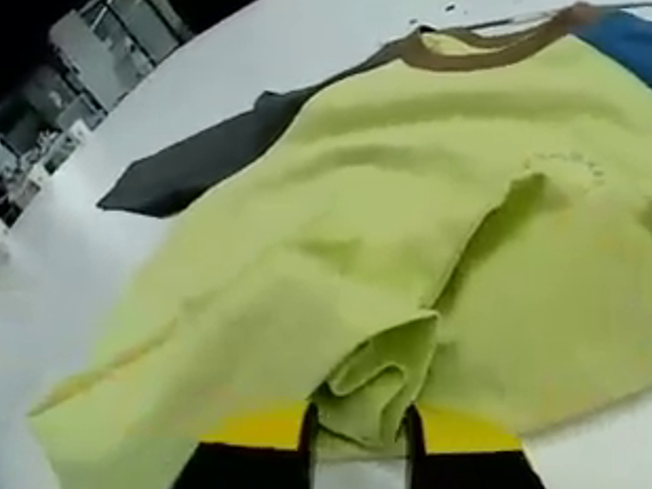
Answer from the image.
i need the depth for the surface at column 515, row 264
Measure in centimetres. Just the number.
Answer:
13.0
Find the depth of the surface at column 256, row 433. Measure in centimetres. Just the number.
Answer:
9.6
From the camera's viewpoint, is the surface at column 17, row 420 closer in than the surface at column 391, row 460?
Answer:
no
I'm trying to figure out if the surface at column 600, row 106 or the surface at column 252, row 146 is closer to the camera. Which?
Answer:
surface at column 600, row 106
How distant is the surface at column 515, row 264 from the surface at column 600, row 106? Measure in centimetres. Just the number.
Answer:
7.4
